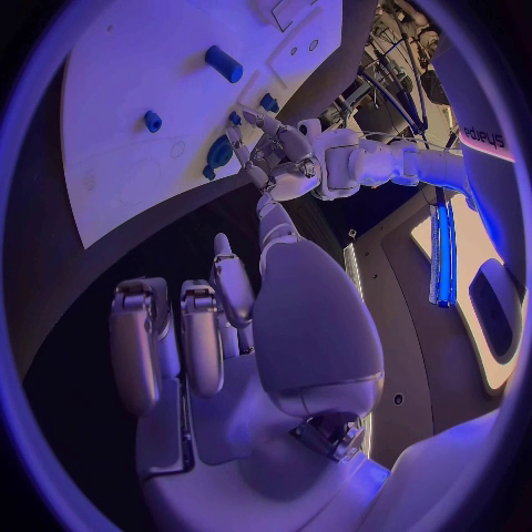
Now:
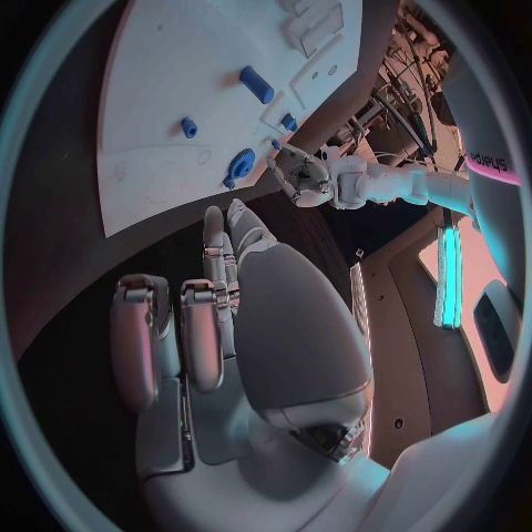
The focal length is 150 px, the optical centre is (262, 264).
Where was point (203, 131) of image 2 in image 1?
[172, 123]
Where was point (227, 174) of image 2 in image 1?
[206, 164]
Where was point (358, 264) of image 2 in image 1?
[351, 244]
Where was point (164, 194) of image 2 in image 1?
[139, 194]
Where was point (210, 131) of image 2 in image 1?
[179, 121]
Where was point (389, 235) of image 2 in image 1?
[381, 214]
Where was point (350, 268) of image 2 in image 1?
[344, 249]
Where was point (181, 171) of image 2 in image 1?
[154, 168]
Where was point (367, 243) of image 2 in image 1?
[359, 222]
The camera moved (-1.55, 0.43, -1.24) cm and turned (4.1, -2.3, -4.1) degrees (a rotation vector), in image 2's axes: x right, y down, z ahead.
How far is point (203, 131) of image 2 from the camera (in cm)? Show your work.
Match in image 1: (172, 123)
Lens distortion: too large to triangulate
Estimated depth ≈ 15.0 cm
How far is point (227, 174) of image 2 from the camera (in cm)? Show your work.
Match in image 1: (206, 164)
Lens distortion: too large to triangulate
Estimated depth ≈ 28.1 cm
